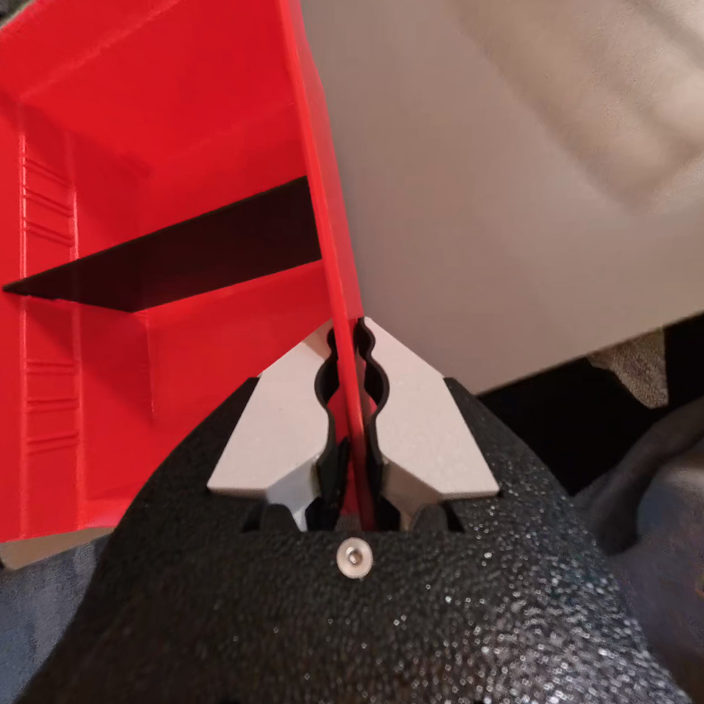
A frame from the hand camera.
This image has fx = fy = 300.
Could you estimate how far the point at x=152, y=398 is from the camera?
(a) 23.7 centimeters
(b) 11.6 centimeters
(a) 23.7 centimeters
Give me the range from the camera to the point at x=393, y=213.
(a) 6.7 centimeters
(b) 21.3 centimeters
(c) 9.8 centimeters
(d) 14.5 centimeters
(b) 21.3 centimeters
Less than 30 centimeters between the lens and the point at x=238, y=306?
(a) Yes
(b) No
(a) Yes
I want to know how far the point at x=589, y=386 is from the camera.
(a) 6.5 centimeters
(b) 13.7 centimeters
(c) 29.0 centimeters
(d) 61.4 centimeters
(c) 29.0 centimeters
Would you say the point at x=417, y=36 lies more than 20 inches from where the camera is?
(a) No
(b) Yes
(a) No
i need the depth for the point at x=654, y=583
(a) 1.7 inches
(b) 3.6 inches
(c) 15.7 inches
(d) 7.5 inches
(d) 7.5 inches
